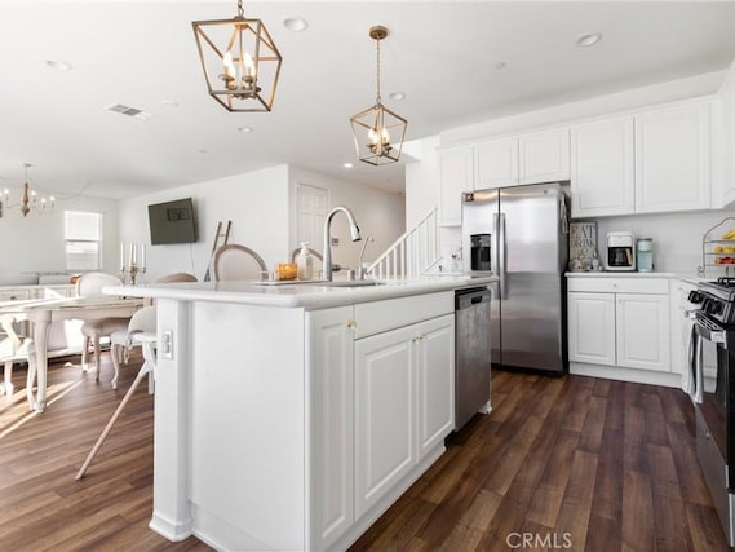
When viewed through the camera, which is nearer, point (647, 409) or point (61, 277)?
point (647, 409)

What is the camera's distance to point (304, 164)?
21.1 feet

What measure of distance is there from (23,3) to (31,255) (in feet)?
23.8

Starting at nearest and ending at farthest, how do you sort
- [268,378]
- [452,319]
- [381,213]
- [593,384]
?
[268,378] → [452,319] → [593,384] → [381,213]

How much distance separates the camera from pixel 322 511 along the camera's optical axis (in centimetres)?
124

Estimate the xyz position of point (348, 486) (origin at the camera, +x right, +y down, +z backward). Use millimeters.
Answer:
(-66, 731, -1342)

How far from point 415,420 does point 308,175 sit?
5710 millimetres

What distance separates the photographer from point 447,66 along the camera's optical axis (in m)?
3.25

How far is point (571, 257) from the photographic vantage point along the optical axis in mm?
3981

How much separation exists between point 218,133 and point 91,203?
231 inches

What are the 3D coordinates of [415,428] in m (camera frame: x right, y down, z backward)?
(0.22, 0.69, -1.75)

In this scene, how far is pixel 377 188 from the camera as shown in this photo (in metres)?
8.47

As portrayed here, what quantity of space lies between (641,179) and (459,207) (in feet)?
5.74

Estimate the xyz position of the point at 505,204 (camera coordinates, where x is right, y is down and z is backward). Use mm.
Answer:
(1357, -696, -3741)

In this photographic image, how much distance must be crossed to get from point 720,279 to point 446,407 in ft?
5.12

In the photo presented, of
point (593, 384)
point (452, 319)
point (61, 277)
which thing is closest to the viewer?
point (452, 319)

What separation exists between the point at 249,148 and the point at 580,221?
14.4 ft

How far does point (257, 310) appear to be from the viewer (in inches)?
51.0

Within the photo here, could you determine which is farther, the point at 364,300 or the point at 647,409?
the point at 647,409

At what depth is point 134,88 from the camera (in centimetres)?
368

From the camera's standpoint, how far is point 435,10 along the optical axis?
2.54 m

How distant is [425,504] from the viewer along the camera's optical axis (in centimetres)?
165

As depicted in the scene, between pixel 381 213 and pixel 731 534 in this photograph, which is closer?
pixel 731 534
